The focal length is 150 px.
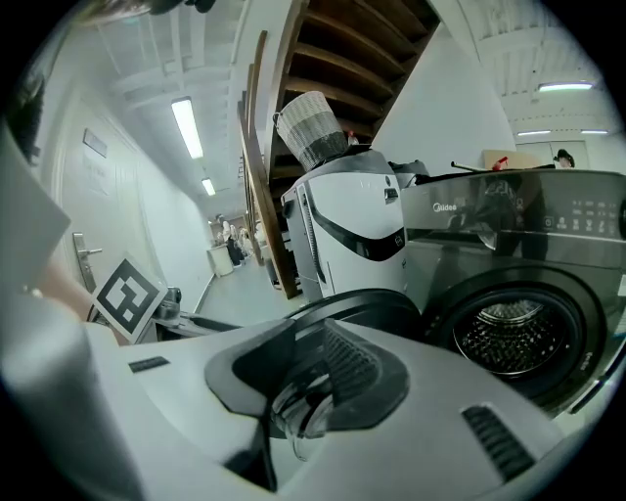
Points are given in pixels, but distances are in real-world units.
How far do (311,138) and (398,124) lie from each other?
126.7cm

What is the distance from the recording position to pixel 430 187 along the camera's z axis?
0.24m

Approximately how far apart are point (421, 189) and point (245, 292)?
2.51m

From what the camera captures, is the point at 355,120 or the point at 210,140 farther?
the point at 210,140

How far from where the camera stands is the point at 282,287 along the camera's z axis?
167.2 centimetres

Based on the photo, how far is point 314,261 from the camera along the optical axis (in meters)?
0.82

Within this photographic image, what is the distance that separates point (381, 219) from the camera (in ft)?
2.03

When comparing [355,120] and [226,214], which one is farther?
[226,214]

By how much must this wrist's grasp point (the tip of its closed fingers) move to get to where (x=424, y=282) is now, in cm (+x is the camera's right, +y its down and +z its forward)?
(27.5, 3.1, 20.4)

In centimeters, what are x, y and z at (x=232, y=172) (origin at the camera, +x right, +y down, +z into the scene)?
(-206.1, -188.7, 318.5)

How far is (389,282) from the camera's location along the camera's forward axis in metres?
0.66

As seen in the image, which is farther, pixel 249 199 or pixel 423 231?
pixel 249 199

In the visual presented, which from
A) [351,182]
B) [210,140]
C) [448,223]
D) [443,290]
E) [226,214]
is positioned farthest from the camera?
[226,214]

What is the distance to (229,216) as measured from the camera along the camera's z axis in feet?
16.19

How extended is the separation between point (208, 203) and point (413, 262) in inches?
239.77

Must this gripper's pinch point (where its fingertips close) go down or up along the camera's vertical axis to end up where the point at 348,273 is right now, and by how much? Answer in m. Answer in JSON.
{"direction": "down", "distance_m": 0.065}

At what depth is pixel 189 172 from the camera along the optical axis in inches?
98.83

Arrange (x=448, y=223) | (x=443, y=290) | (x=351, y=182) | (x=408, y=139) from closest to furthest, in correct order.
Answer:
(x=448, y=223) < (x=443, y=290) < (x=351, y=182) < (x=408, y=139)

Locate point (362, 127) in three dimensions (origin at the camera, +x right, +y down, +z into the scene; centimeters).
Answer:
(54.5, -138.3, 137.8)

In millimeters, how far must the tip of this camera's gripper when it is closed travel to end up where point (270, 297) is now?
1898

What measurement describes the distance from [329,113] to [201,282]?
3.41m

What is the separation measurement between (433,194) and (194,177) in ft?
14.35

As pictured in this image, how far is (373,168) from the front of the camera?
1.970 feet

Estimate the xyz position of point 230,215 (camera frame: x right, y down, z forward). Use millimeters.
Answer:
(-3110, -1194, 4955)

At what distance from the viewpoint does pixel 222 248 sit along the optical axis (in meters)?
3.61

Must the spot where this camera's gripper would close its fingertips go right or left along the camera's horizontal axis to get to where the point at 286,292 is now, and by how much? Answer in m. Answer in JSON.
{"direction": "left", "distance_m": 0.324}

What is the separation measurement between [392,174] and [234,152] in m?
3.00
